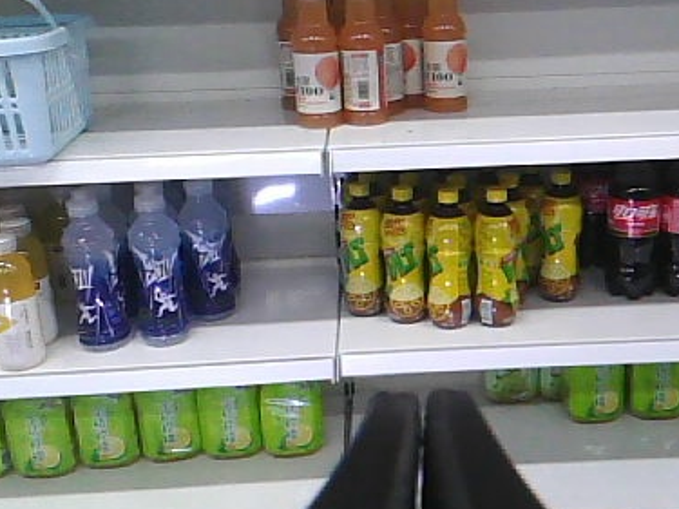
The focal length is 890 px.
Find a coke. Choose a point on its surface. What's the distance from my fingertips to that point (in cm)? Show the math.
Where the fingertips would meet: at (420, 455), depth ≈ 12.0 cm
Coke: at (634, 196), depth ≈ 133.3 cm
Forward = object depth − fingertip depth = 133.3 − 12.0 = 121.3 cm
Right of the fingertips ≈ 32.0 cm
Down from the fingertips ≈ -8.4 cm
Distance = √(forward² + right² + down²) = √(121.3² + 32.0² + (-8.4)²) = 125.7 cm
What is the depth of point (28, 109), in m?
1.02
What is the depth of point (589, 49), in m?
1.47
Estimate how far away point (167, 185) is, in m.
1.30
